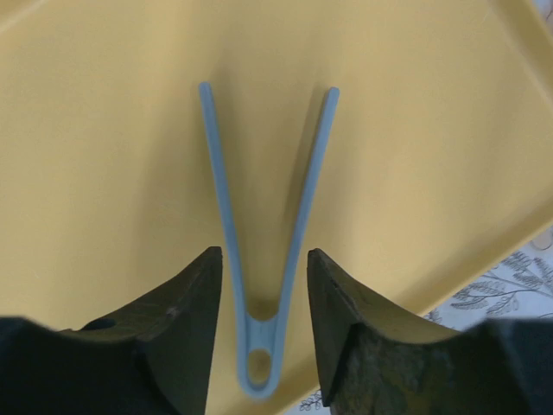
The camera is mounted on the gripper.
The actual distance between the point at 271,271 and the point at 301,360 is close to 0.045 meters.
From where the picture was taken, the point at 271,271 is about 0.174 meters away.
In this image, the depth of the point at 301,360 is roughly 0.177 meters.
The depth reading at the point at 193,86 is 0.170 meters.
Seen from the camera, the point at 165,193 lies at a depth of 0.170 meters.
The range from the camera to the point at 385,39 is 0.174 meters.
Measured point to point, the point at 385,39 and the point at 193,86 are 0.091 meters apart.
